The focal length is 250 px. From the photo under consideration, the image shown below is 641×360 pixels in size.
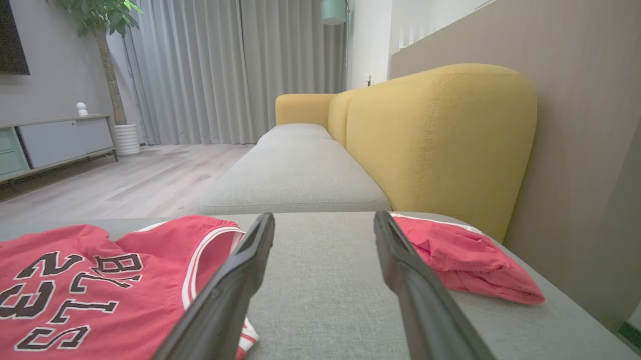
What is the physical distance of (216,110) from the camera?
357.5 cm

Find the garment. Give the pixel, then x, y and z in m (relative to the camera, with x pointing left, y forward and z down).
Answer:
[75, 280], at (0.261, 0.251, 0.086)

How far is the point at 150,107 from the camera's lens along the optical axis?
349.8 cm

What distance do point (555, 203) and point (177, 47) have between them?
165.53 inches

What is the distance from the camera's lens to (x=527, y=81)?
564 millimetres

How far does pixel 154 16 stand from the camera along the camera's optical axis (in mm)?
3112

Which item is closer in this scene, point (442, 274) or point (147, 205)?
point (442, 274)

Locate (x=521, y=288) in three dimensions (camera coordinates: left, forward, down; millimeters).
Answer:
(-222, 265, 99)

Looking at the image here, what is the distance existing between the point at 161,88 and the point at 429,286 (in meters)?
4.354

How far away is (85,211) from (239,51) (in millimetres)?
2851

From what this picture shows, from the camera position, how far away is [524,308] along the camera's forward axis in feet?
0.885

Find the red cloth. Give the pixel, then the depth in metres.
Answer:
[465, 260], 0.270 metres

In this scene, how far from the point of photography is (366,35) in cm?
233.7

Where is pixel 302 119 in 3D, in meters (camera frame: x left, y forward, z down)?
(0.212, 2.814, -0.923)

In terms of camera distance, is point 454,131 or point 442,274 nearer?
point 442,274

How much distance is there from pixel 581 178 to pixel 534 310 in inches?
17.49

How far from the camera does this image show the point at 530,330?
243 mm

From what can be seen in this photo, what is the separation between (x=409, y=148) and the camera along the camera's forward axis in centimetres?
65.4

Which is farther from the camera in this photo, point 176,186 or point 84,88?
point 84,88
